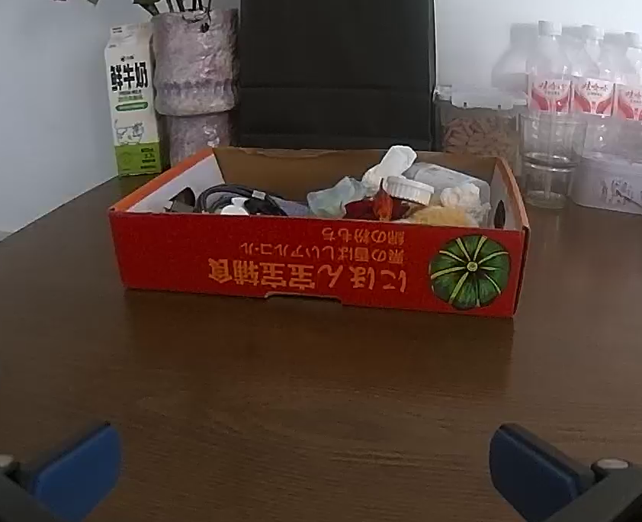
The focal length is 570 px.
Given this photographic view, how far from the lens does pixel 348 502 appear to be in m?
0.256

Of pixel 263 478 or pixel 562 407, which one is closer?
pixel 263 478

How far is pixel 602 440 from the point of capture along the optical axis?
0.282 m

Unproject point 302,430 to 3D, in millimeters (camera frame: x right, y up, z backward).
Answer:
(-10, -94, -306)

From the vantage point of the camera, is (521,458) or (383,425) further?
(383,425)

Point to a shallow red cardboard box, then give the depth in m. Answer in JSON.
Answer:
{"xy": [318, 273], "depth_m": 0.425}

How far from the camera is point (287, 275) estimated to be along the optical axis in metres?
0.431

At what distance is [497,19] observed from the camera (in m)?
0.721

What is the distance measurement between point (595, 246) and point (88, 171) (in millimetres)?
855

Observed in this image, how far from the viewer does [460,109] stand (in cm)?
67.7

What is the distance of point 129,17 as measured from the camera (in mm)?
848

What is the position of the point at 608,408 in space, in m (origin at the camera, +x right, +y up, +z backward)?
(0.177, -0.088, -0.308)

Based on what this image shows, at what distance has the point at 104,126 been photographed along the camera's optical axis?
3.076 feet

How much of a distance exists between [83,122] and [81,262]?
0.519m

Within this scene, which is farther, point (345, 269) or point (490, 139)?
point (490, 139)

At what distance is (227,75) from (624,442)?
0.667m

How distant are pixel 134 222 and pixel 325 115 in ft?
1.187

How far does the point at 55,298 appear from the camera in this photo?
46.2cm
